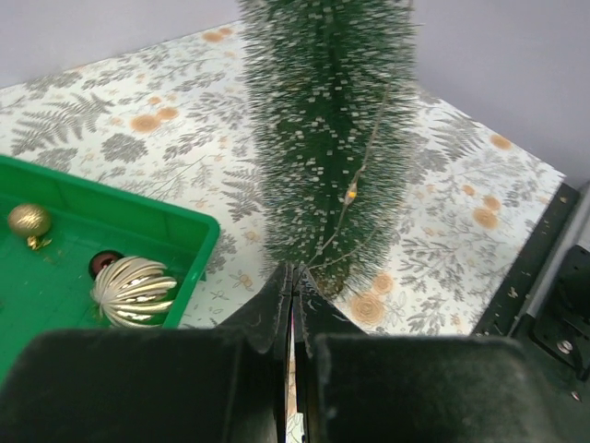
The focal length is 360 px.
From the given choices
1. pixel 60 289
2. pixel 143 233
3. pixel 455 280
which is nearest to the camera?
pixel 60 289

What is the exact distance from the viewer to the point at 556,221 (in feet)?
1.890

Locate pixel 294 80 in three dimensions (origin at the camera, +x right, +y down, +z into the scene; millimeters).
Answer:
(-1, -72, 178)

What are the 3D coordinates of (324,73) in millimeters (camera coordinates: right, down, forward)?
(14, -74, 175)

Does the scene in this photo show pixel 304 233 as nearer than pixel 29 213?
Yes

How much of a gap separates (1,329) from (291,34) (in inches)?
14.72

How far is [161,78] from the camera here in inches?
23.93

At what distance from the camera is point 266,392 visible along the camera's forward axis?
0.053 m

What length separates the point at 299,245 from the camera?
303 mm

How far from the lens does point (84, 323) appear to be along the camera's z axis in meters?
0.350

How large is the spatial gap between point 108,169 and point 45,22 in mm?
253

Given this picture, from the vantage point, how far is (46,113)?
0.513 metres

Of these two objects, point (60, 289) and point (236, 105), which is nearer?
point (60, 289)

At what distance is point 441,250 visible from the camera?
0.488 metres

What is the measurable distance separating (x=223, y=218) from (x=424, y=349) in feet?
1.438

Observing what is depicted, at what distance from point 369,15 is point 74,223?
1.295 ft

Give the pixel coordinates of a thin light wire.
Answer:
[355,185]

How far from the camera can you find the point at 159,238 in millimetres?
413
